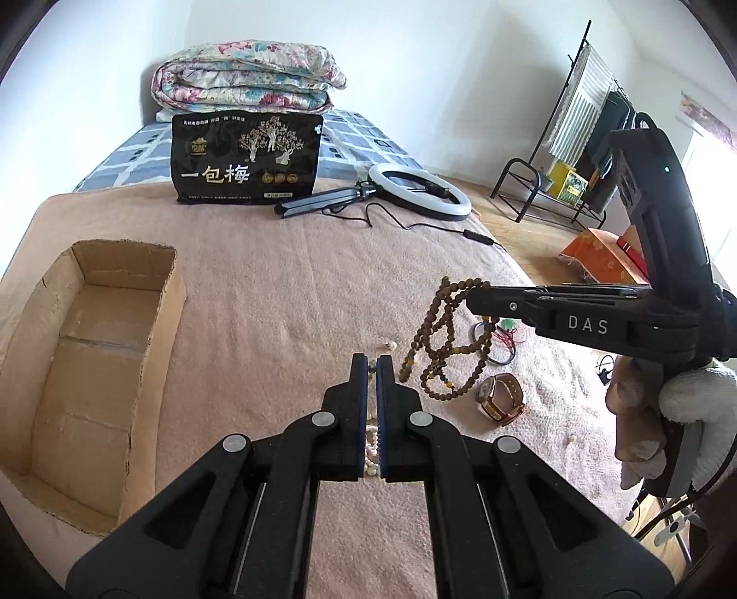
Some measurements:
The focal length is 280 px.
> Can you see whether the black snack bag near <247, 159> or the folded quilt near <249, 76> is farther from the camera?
The folded quilt sits farther back.
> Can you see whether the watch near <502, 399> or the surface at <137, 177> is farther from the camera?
The surface at <137, 177> sits farther back.
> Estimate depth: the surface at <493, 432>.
Approximately 25.0 cm.
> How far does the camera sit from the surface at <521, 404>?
It's about 26.6 cm away.
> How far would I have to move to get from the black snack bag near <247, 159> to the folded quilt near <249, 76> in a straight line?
72.5 cm or so.
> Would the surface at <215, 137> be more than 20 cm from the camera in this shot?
yep
